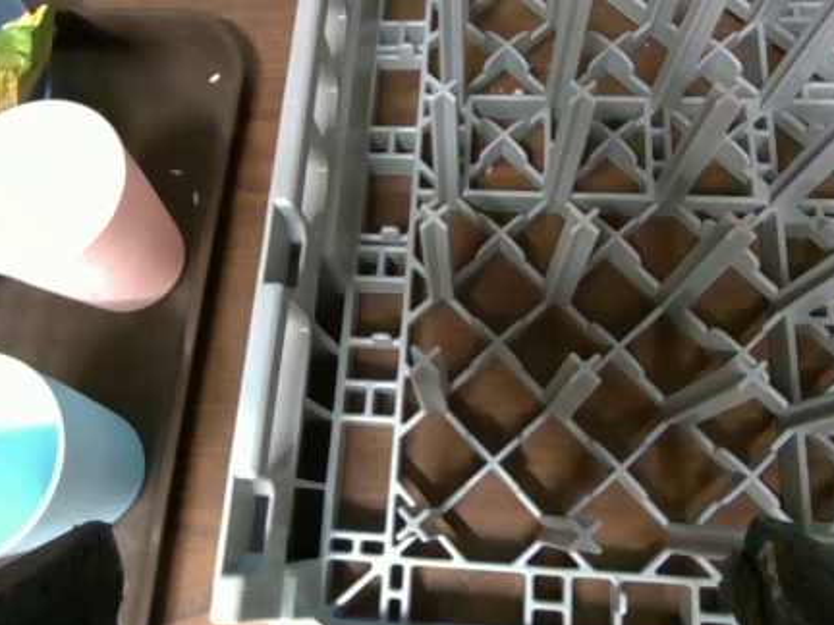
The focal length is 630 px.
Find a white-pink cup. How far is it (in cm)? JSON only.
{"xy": [56, 215], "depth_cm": 27.1}
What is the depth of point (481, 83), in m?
0.328
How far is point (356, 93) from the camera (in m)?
0.306
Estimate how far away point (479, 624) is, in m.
0.270
